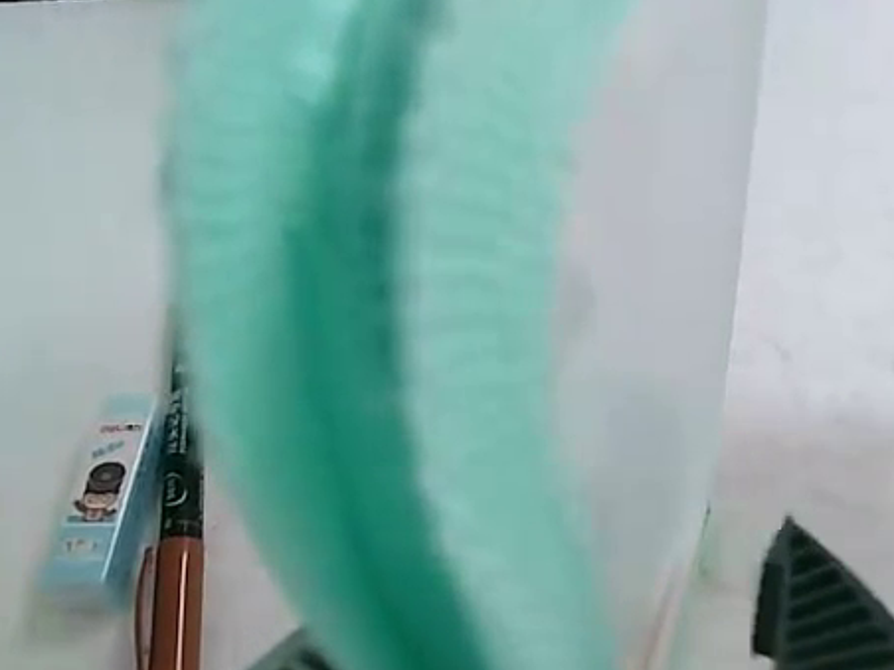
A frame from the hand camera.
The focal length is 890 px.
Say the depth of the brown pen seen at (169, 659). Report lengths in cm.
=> 22.4 centimetres
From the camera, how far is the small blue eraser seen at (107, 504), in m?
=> 0.244 metres
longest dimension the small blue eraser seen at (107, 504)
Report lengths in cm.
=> 6.2 centimetres
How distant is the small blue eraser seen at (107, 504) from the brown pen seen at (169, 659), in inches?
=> 1.9 inches
